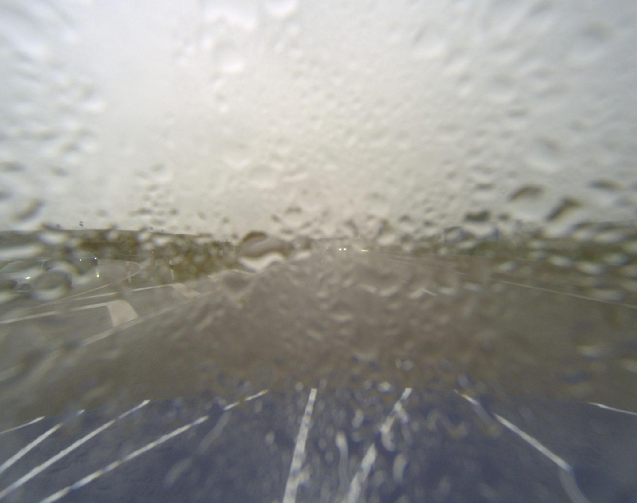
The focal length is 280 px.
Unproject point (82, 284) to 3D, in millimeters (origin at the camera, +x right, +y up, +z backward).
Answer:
(-13759, -1894, -16057)

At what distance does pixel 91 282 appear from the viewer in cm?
1683

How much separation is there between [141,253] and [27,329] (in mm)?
43193

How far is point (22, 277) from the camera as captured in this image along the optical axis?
11371mm

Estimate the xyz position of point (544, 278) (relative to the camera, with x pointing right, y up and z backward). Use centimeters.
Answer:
(830, -99, -1042)

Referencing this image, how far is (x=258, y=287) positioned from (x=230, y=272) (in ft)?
27.1

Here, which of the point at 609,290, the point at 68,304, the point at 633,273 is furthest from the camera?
the point at 68,304

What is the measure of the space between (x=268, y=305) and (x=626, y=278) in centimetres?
986

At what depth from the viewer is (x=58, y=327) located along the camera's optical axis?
6170 millimetres

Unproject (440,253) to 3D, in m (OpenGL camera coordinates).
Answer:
(8.75, -0.15, -20.17)

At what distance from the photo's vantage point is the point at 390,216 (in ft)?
11.4

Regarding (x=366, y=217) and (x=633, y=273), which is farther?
(x=633, y=273)

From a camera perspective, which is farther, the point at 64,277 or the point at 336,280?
the point at 64,277

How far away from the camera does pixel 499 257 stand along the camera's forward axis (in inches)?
531

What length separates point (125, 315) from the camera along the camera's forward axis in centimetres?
731

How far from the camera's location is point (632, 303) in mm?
7447

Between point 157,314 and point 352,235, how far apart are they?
7.77m

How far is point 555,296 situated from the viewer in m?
8.57

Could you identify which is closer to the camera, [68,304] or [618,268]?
[618,268]

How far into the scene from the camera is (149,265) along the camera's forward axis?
29.3 meters

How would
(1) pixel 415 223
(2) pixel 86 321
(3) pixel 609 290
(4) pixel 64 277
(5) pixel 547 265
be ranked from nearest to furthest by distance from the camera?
(1) pixel 415 223 < (2) pixel 86 321 < (3) pixel 609 290 < (5) pixel 547 265 < (4) pixel 64 277

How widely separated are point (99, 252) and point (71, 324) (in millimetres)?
54574

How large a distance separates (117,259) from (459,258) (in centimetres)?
4729
